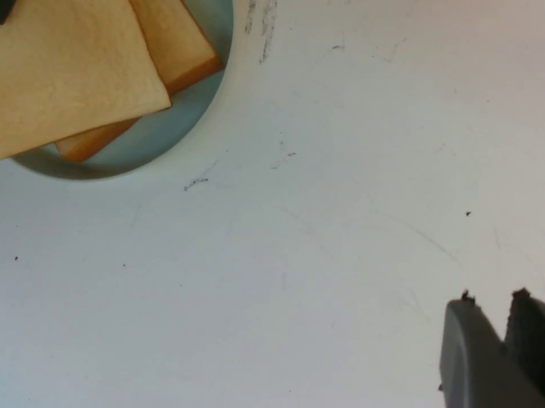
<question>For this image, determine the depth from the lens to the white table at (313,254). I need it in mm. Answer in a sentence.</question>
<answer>It's roughly 309 mm from the lens.</answer>
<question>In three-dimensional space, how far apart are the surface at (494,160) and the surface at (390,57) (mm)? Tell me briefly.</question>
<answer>About 88 mm, straight-line.</answer>
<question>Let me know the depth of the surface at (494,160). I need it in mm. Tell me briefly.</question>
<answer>Roughly 293 mm.</answer>
